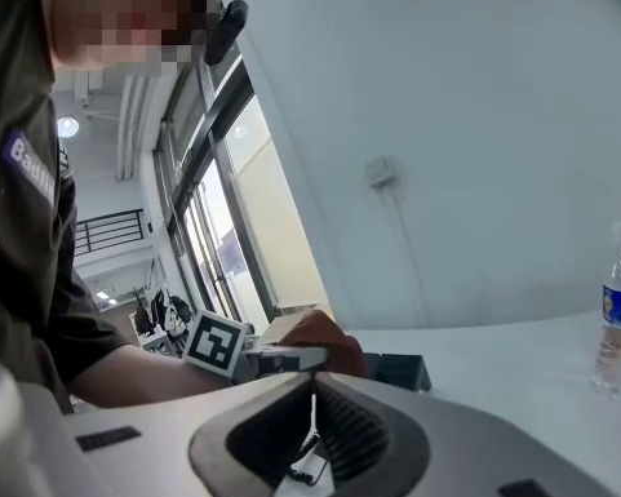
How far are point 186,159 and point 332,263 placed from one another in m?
2.316

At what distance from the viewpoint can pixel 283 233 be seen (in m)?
1.383

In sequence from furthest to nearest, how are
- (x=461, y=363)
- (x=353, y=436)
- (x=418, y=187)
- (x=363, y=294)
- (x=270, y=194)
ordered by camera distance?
(x=270, y=194) → (x=363, y=294) → (x=418, y=187) → (x=461, y=363) → (x=353, y=436)

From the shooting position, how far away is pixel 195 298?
123.45 inches

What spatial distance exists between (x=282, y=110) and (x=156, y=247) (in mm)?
3698

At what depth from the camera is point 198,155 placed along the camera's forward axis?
1876 mm

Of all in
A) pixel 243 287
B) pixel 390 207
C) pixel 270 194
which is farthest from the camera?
pixel 243 287

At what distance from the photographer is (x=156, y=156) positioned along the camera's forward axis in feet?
11.431

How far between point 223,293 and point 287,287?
1.097 meters

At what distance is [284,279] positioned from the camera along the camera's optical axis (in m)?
1.473

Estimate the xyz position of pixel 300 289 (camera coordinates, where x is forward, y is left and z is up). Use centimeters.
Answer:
(137.3, 7.4, -29.5)

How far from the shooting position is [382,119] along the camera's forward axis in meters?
0.562

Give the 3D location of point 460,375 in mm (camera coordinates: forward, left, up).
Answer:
(272, -292, -232)

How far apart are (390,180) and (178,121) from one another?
372.3cm

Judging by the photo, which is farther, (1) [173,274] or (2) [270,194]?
(1) [173,274]

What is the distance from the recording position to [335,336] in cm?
26.1

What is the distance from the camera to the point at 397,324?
0.636m

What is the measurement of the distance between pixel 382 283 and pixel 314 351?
48.5 cm

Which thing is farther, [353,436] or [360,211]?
[360,211]

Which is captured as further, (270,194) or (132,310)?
(132,310)

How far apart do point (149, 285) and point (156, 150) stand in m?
3.198

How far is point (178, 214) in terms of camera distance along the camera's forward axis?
268.4 centimetres

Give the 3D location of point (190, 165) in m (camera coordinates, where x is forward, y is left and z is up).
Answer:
(2.005, 1.367, 0.989)
